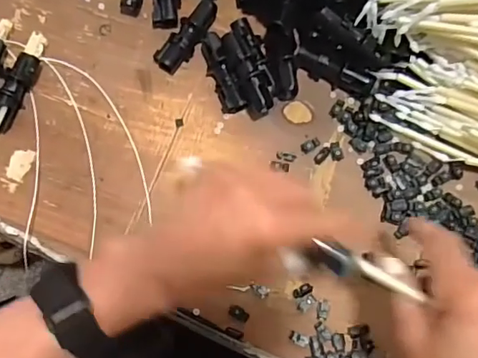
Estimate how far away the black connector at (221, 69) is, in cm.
42.4
